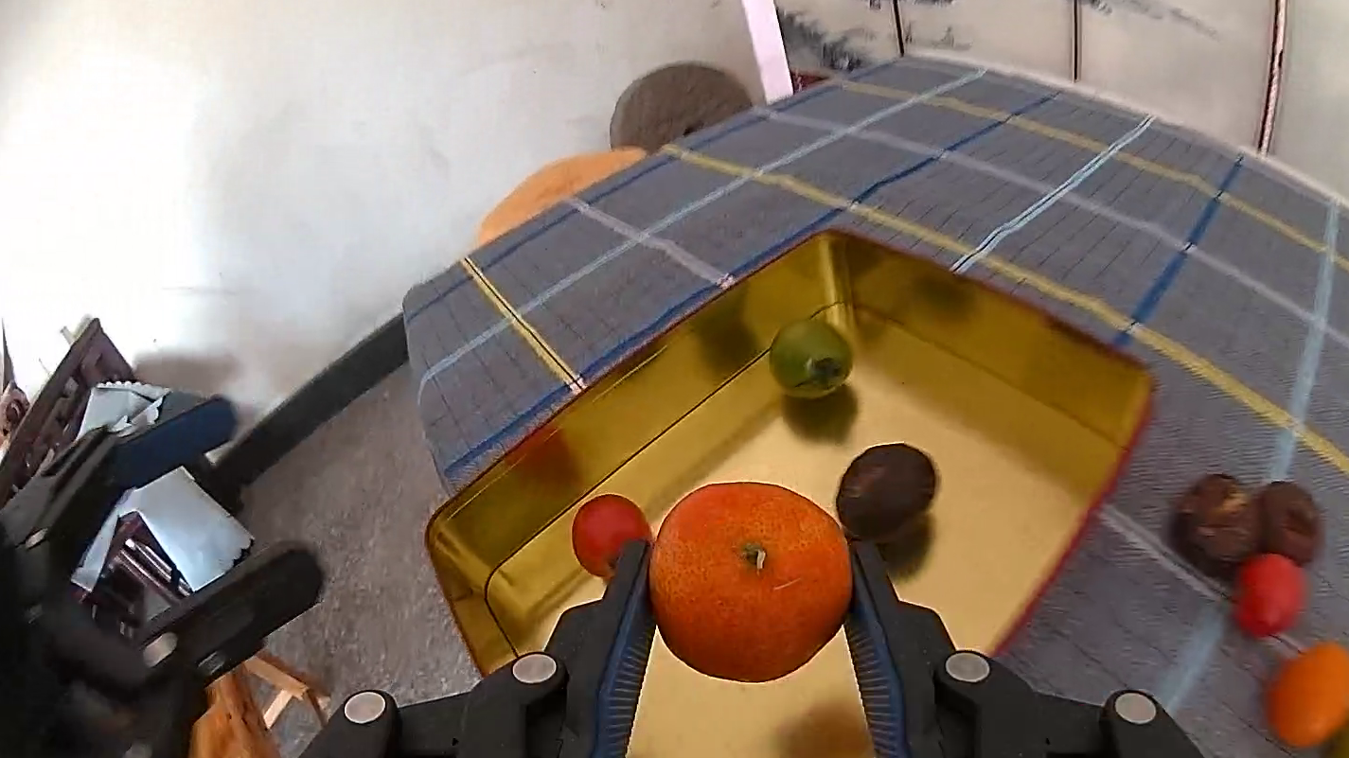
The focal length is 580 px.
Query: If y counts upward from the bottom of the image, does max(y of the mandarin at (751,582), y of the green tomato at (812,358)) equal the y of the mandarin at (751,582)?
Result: No
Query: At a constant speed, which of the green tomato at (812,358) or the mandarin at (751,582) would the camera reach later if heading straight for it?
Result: The green tomato
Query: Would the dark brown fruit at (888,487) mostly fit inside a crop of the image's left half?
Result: No
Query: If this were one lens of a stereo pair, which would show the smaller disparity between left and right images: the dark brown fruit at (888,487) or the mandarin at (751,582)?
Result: The dark brown fruit
